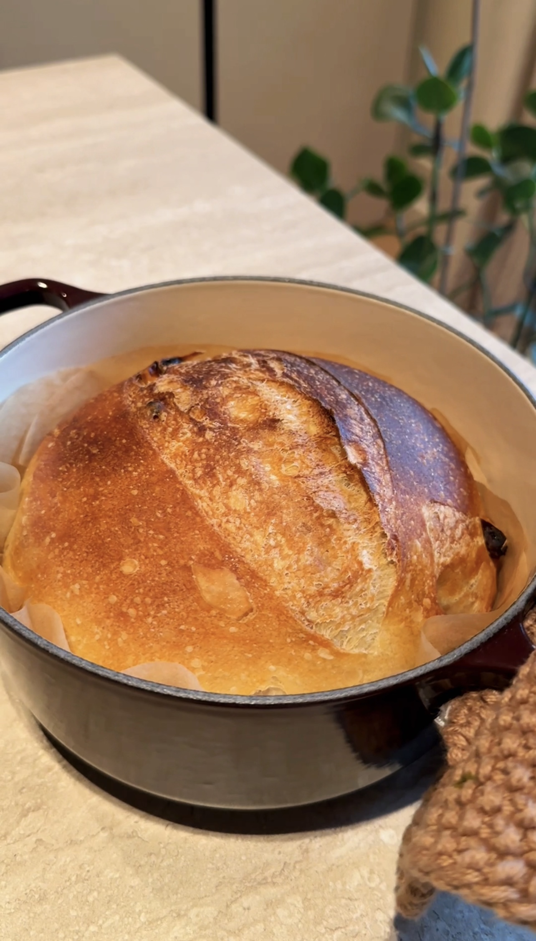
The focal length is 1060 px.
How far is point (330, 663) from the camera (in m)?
0.459
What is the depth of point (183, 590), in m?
0.456
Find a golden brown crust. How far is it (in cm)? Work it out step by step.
Pixel: (250, 524)
Endpoints: (16, 520), (479, 532)
Apparent size = √((479 - 16)² + (532 - 520)²) = 463 px
Actual size ≈ 21.0 cm
Depth = focal length × actual size / apparent size = 1060 × 21.0 / 463 = 48.1 cm
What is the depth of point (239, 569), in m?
0.462
